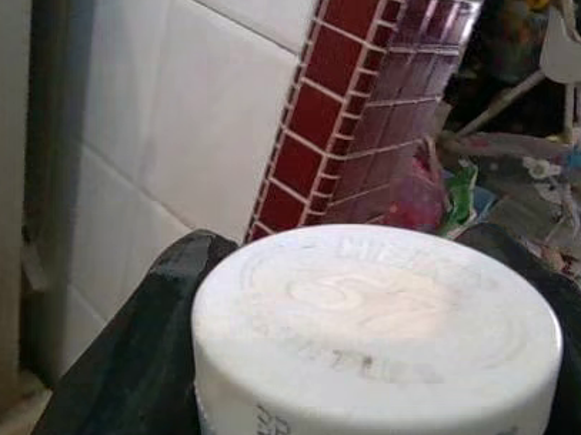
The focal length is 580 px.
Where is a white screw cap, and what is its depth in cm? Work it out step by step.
Location: (376, 352)
Endpoints: (196, 395), (553, 395)
Size in the image = 553 − 196 = 357 px
Physical size ≈ 3.6 cm
Depth = focal length × physical size / size in the image = 580 × 3.6 / 357 = 5.8 cm
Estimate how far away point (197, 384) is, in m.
0.061
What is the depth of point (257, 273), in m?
0.070
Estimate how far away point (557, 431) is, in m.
0.062
